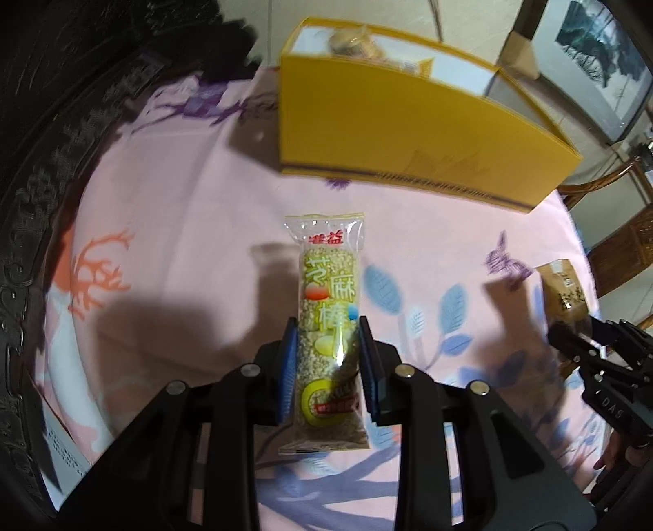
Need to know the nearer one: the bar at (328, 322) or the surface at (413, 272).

The bar at (328, 322)

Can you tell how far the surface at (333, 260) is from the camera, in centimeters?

Approx. 11.7 cm

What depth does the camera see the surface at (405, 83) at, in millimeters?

Approx. 137 mm

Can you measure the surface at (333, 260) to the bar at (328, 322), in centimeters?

Approx. 2.9 cm

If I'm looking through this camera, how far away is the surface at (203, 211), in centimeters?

Approx. 20.2 cm

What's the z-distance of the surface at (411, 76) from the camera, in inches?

Approx. 5.2 in

